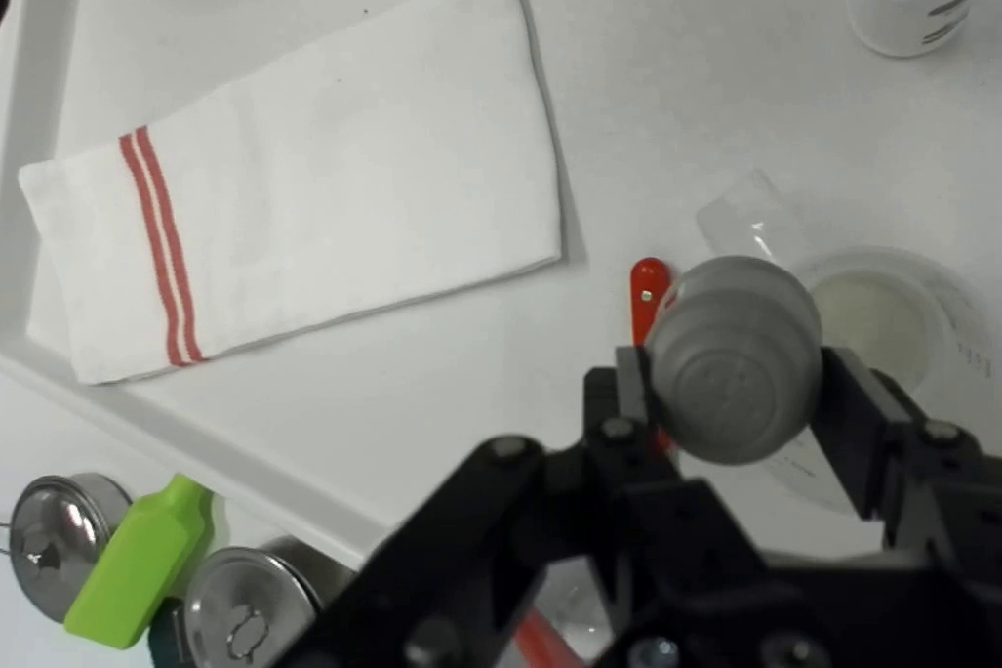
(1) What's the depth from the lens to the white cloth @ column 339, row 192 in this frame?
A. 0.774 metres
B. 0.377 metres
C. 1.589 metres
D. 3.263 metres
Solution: B
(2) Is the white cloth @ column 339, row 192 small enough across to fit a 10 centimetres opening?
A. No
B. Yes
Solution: A
